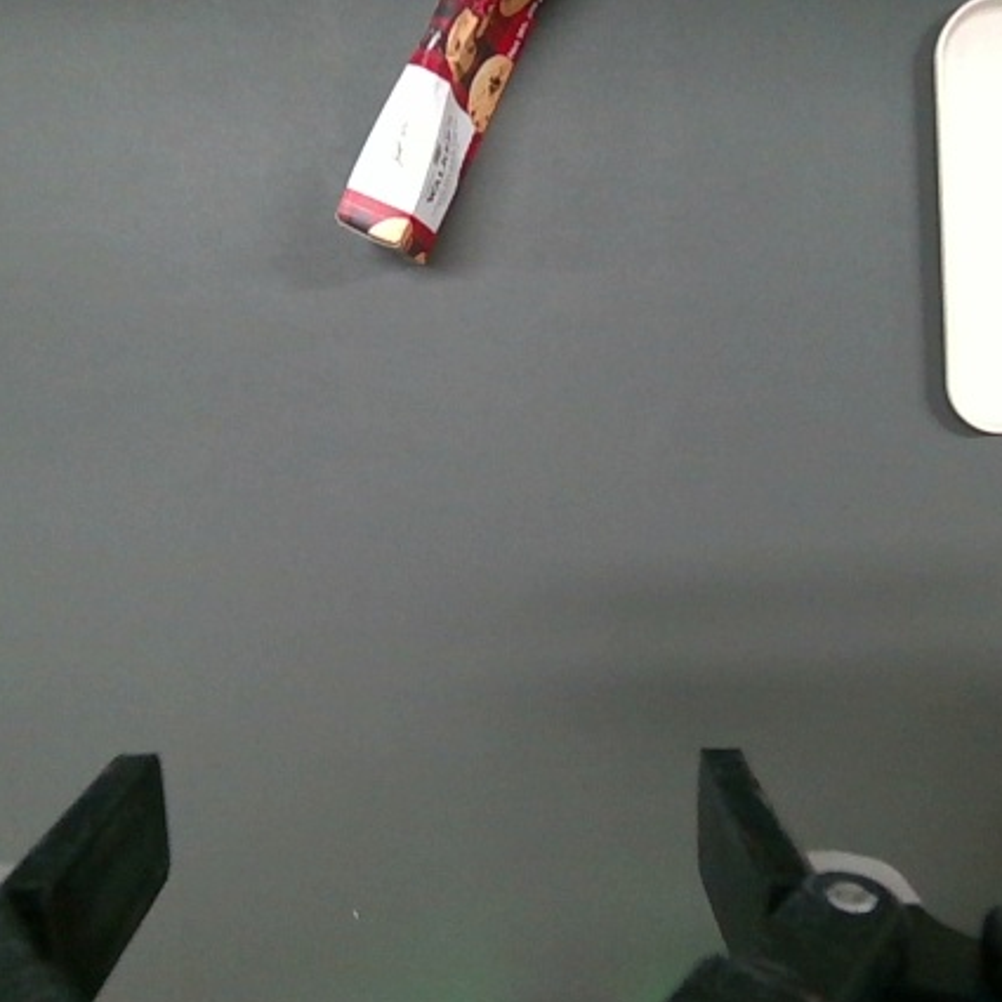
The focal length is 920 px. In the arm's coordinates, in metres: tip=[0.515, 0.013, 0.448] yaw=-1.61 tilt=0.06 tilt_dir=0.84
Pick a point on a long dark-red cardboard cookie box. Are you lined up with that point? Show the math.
Long dark-red cardboard cookie box: pixel (465, 64)
Going straight down, the gripper lands at: (501, 459)
Gap right in the picture ≈ -0.016 m
Gap up in the picture ≈ 0.226 m
Picture right, in the arm's axes = (cos(yaw), sin(yaw)) = (cos(-1.61), sin(-1.61)) = (-0.039, -0.999)
Picture up, in the arm's axes = (-sin(yaw), cos(yaw)) = (0.999, -0.039)
Move = gap right × picture right + gap up × picture up = -0.016 × (-0.039, -0.999) + 0.226 × (0.999, -0.039) = (0.226, 0.007) m
Goal = tip + move = (0.515, 0.013) + (0.226, 0.007) = (0.741, 0.020) m
Length of the move = √(0.226² + 0.007²) = 0.226 m
Lined up (within 0.02 m)? 0.226 ≥ 0.02, so no
